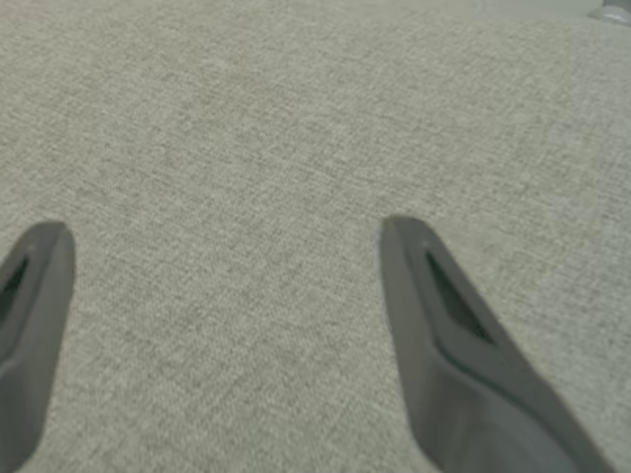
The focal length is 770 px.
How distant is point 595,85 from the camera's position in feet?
0.833

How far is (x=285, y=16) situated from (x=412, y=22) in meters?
0.047

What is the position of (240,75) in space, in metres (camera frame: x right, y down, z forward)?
(-0.024, -0.052, 0.248)

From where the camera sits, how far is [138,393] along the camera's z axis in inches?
6.07

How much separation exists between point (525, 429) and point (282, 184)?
0.433 ft

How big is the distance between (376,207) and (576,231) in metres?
0.047

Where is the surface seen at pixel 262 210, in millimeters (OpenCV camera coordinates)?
(-14, -7, 196)

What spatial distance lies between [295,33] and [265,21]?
0.052 feet

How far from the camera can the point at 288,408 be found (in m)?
0.153

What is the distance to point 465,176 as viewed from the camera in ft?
0.689

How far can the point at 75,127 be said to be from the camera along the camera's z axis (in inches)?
8.79

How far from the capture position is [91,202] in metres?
0.197

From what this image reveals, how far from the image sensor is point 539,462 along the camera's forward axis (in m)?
0.077

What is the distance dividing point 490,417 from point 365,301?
0.093m

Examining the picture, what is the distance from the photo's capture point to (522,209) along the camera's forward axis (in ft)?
0.658

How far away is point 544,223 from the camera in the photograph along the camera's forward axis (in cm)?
19.6

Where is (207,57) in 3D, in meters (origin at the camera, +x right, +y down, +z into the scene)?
(-0.037, -0.061, 0.259)
